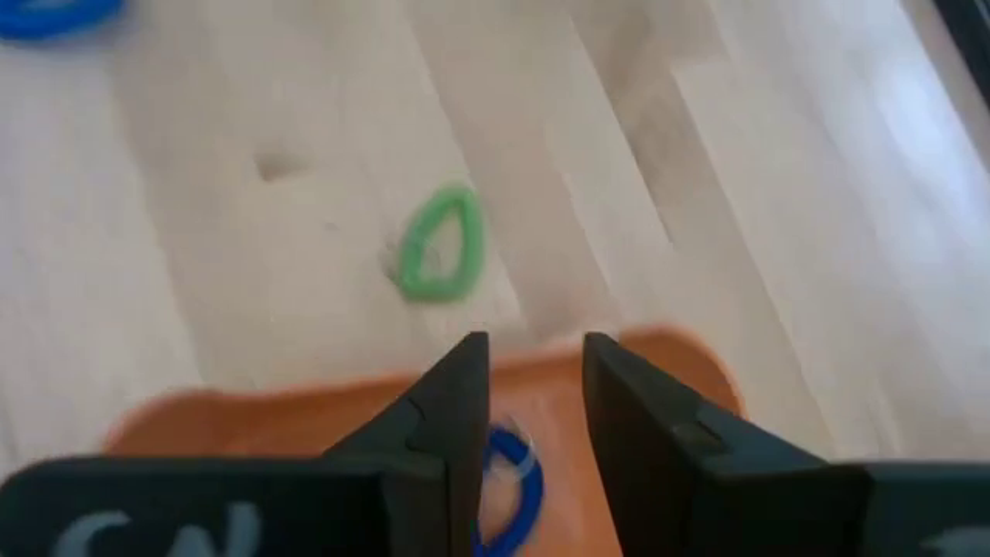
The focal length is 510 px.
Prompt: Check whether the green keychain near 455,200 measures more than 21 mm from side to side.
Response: yes

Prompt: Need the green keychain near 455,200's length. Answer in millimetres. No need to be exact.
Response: 55

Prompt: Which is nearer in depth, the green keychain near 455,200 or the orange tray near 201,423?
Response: orange tray

